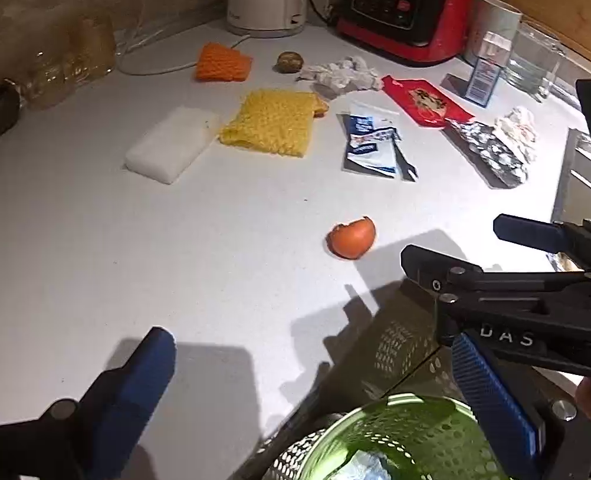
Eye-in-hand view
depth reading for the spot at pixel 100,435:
65 millimeters.
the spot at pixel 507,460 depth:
65 millimeters.
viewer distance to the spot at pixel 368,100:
448 millimeters.
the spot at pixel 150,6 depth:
515 millimeters.
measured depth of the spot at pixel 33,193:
318 millimeters.
